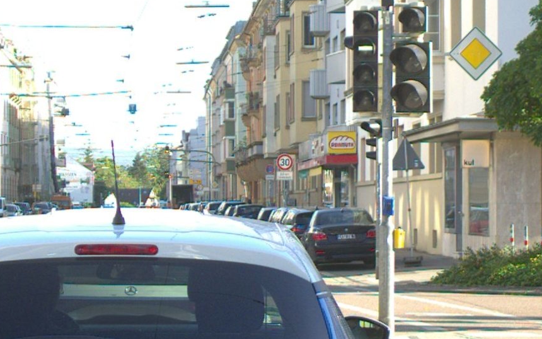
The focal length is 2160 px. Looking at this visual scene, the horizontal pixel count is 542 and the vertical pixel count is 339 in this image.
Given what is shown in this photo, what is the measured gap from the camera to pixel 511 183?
49290mm

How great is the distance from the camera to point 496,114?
156 ft

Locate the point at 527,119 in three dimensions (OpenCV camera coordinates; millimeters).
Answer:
(4951, -953, 42001)

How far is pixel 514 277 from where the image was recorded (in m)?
39.9

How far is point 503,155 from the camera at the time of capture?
1923 inches

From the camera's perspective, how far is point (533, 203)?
48.4 meters

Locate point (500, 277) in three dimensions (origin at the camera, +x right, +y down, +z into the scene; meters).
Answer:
(4.25, 1.99, 40.20)

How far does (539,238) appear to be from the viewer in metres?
48.4

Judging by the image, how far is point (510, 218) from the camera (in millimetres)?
49284

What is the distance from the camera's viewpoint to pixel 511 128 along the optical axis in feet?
156

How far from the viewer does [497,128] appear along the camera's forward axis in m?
47.4
